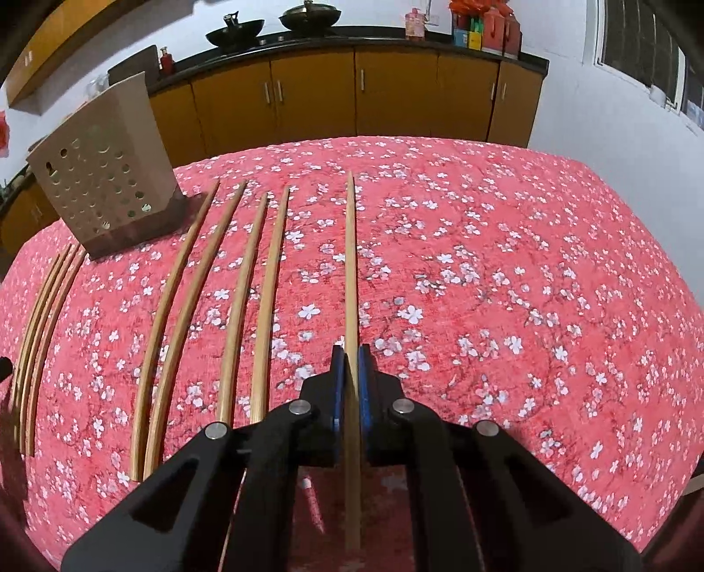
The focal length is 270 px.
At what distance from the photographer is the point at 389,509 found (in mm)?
83

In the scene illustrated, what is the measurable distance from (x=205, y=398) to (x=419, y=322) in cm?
11.9

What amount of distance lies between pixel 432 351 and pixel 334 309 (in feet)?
0.18

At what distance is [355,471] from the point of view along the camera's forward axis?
9.6 cm

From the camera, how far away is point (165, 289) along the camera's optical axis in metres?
0.15

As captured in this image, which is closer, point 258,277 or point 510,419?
point 510,419

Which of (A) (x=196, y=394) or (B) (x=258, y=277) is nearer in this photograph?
(A) (x=196, y=394)

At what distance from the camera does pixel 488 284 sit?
0.16 metres

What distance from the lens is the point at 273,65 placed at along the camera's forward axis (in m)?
0.85

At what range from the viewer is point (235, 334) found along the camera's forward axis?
13.6 centimetres

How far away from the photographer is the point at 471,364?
0.12 m

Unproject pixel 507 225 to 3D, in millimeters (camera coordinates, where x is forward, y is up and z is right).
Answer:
(195, 50, 129)

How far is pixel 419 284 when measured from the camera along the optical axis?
15.6cm

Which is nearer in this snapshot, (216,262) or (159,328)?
(159,328)

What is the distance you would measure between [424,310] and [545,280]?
0.10 m

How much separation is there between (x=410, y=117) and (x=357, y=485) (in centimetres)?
147.2

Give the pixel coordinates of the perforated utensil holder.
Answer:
[101, 172]

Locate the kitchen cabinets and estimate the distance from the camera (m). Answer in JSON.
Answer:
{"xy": [348, 97], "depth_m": 1.053}

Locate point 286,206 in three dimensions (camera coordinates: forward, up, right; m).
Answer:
(0.209, 0.064, -0.052)
